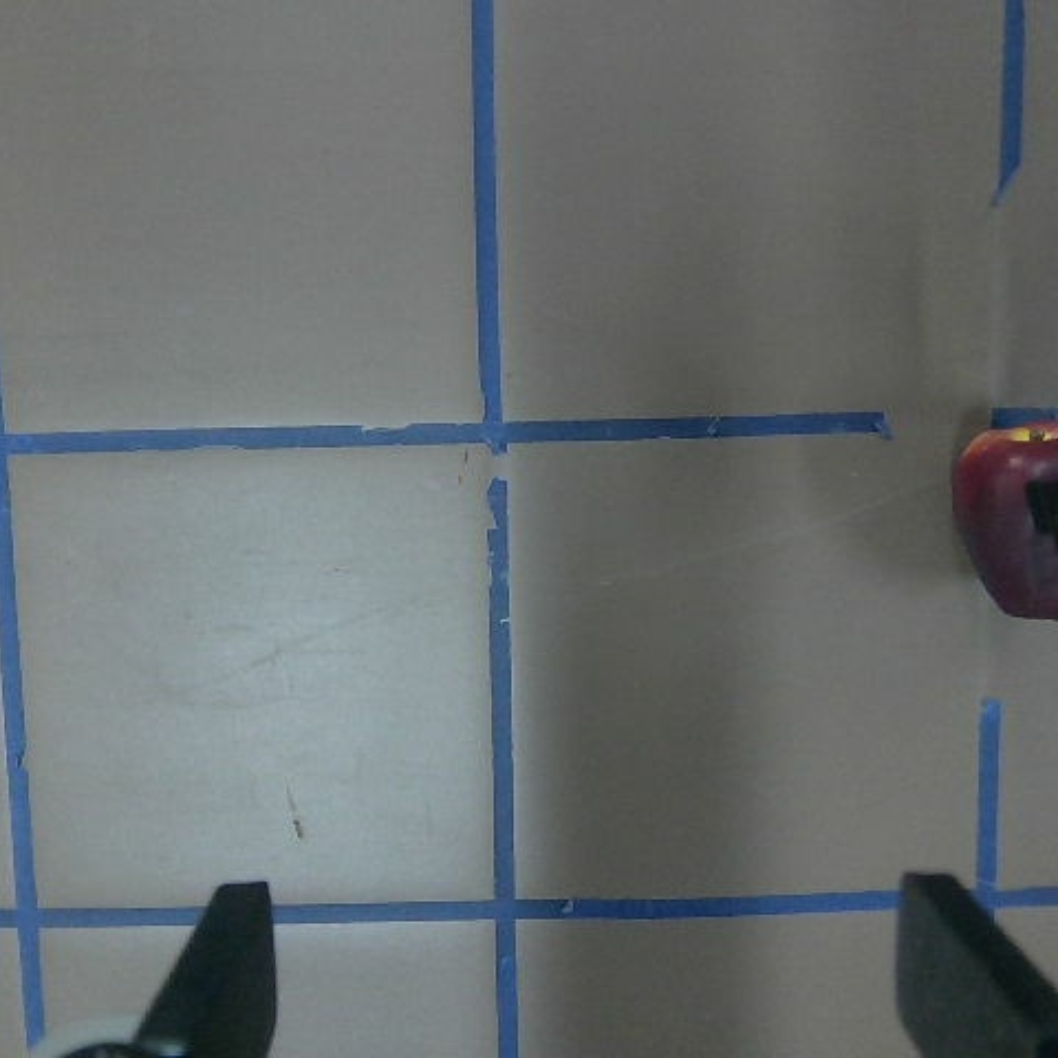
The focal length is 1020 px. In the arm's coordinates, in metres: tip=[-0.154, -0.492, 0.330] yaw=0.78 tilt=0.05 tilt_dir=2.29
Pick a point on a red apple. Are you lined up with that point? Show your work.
Red apple: pixel (1034, 583)
Where the gripper would land: (529, 608)
Offset right in the picture ≈ 0.214 m
Offset up in the picture ≈ 0.016 m
Picture right, in the arm's axes = (cos(yaw), sin(yaw)) = (cos(0.78), sin(0.78)) = (0.711, 0.703)
Picture up, in the arm's axes = (-sin(yaw), cos(yaw)) = (-0.703, 0.711)
Move = offset right · picture right + offset up · picture up = 0.214 · (0.711, 0.703) + 0.016 · (-0.703, 0.711) = (0.141, 0.162) m
New position = tip + move = (-0.154, -0.492) + (0.141, 0.162) = (-0.013, -0.330) m
Distance to move = √(0.141² + 0.162²) = 0.215 m
Lined up (within 0.02 m)? 0.215 ≥ 0.02, so no
